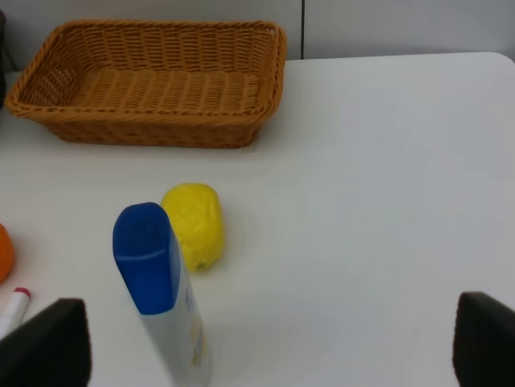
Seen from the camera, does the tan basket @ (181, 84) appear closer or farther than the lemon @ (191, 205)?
farther

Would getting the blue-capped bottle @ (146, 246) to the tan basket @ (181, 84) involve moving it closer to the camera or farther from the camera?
farther

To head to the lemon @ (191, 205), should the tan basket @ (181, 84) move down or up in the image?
down

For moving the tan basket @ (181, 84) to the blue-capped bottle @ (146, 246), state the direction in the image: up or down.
down

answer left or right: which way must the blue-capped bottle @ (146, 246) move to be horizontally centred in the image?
right

